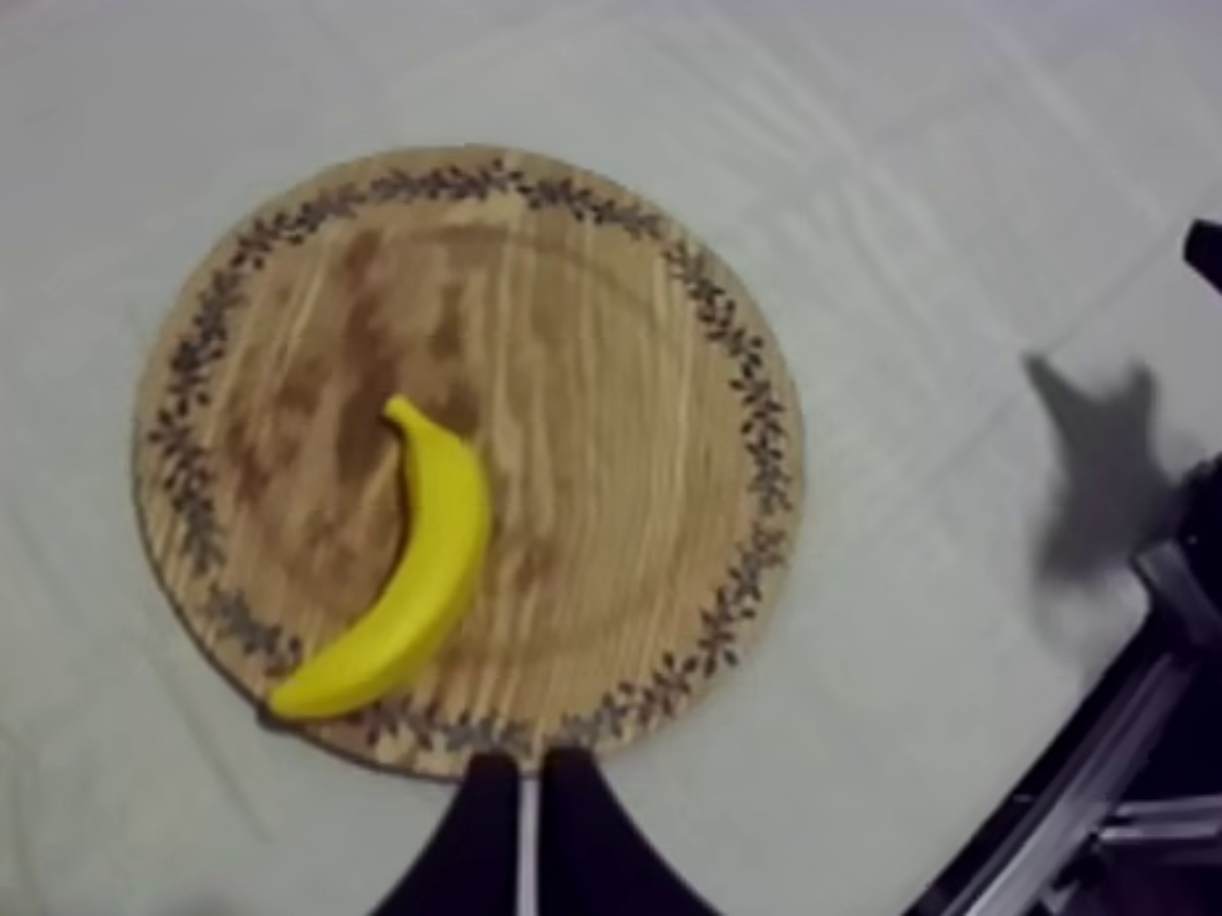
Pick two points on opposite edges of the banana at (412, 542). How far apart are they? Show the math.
True size ≈ 13.5 cm
Opposite edges: (343, 714), (456, 433)
Size in the image = √((456 − 343)² + (714 − 433)²) = 303 px
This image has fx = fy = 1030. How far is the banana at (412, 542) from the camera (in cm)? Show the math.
Depth = focal length × true size ÷ size in the image = 1030 × 13.5 ÷ 303 = 45.9 cm
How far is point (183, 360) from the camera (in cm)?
47.2
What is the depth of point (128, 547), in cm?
44.9
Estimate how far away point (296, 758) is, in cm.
43.1
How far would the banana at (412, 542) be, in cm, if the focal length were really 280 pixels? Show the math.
Depth = focal length × true size ÷ size in the image = 280 × 13.5 ÷ 303 = 12.5 cm
